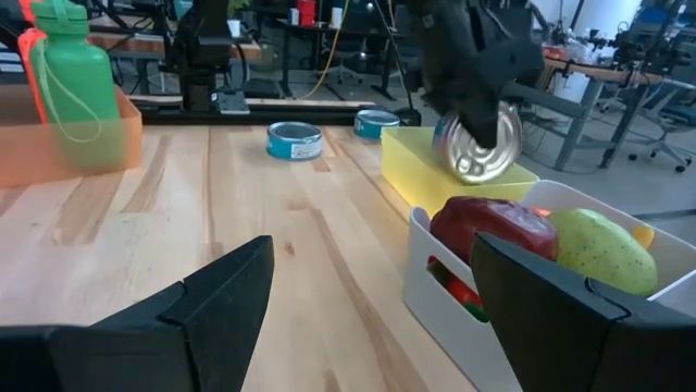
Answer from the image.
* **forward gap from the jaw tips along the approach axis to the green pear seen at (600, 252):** 10.1 cm
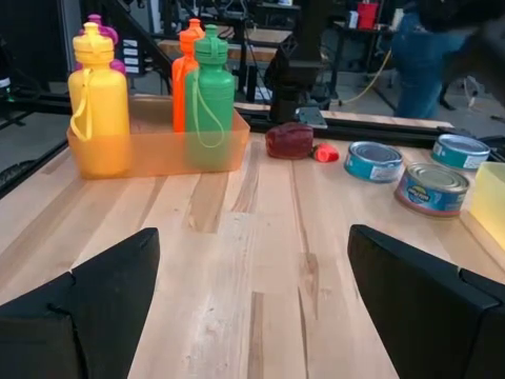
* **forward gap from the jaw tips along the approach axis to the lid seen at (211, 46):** 40.1 cm
